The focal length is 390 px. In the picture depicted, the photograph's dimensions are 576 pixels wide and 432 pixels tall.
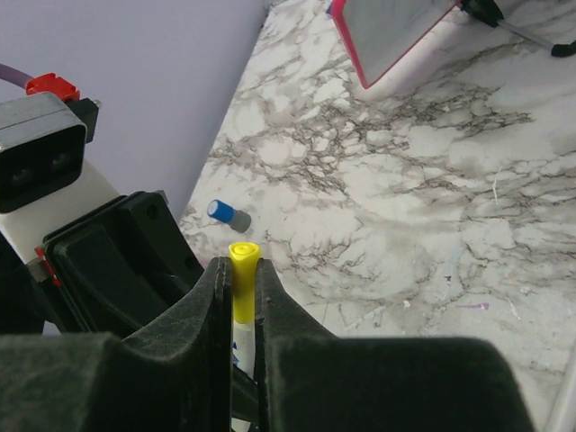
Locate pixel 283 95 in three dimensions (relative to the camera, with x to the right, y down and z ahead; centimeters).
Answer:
(-1.0, -20.7, 67.7)

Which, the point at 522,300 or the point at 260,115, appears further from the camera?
the point at 260,115

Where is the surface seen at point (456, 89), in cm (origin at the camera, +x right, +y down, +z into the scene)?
(18.8, -14.2, 45.1)

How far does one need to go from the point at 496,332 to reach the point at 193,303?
0.316m

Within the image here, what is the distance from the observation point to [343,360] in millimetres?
33

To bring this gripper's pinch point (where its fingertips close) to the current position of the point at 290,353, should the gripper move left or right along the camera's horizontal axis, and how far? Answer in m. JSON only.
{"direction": "right", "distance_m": 0.016}

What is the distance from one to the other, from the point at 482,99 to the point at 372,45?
155 mm

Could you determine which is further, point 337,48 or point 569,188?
point 337,48

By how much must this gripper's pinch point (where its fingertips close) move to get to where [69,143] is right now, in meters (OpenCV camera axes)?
(-0.077, -0.051, 0.012)

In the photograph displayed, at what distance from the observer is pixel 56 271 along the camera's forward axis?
0.160 meters

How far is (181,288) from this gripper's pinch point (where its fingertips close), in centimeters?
5.5

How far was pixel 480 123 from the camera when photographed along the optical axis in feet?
1.366

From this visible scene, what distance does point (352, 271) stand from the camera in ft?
1.466

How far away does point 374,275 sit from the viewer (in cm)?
42.6

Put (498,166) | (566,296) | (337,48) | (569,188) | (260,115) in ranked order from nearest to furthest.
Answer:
(566,296) < (569,188) < (498,166) < (337,48) < (260,115)

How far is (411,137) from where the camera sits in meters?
0.466

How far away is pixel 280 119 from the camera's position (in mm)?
655

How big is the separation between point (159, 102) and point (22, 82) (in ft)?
1.969

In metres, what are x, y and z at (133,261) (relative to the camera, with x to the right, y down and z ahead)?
(-0.078, 0.023, 0.192)

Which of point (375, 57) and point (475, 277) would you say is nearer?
point (475, 277)

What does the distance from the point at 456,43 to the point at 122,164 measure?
22.40 inches

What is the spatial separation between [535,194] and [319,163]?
0.869 feet

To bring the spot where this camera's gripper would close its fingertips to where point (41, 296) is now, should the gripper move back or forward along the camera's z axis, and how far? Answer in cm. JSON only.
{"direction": "forward", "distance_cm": 2.4}

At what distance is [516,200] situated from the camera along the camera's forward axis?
36.4 cm

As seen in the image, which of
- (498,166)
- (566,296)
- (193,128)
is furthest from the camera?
(193,128)

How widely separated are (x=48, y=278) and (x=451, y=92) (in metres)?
0.442

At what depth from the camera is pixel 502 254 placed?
1.159 ft
